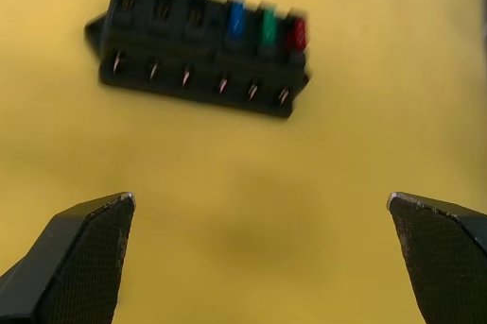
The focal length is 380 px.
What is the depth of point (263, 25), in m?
0.164
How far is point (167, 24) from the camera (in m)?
0.155
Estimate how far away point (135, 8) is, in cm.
15.3
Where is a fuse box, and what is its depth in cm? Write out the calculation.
Pixel: (203, 45)
Edges: (92, 21), (308, 71)
Span in pixels = sqrt((308 - 92)^2 + (71 - 21)^2) = 222 px
Actual span ≈ 9.7 cm
Depth = focal length * actual span / span in pixels = 380 * 9.7 / 222 = 16.6 cm
